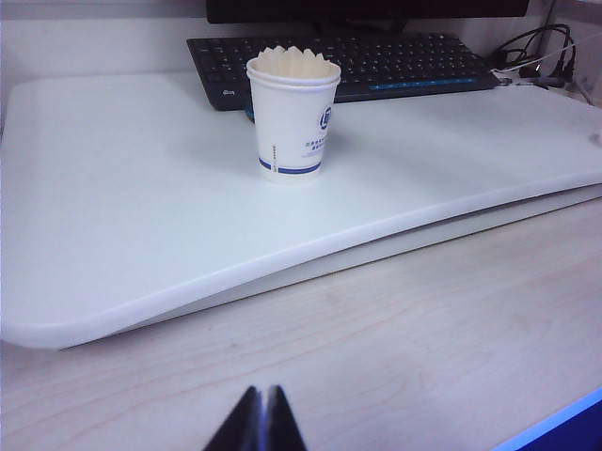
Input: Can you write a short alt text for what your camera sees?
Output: A white paper cup stands in front of a black keyboard on a white surface, with a pale wood-grained surface in the foreground.
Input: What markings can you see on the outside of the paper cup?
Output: The cup is white with a blue band near its base, plus a round blue logo and small blue lettering.
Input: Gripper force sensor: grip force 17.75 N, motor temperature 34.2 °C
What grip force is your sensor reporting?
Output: 17.75 N
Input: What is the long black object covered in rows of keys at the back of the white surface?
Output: It is a computer keyboard.
Input: What's the difference between how far the spot at pixel (502, 343) is and how far the spot at pixel (505, 418) is from the camera?
Output: approximately 0.049 m
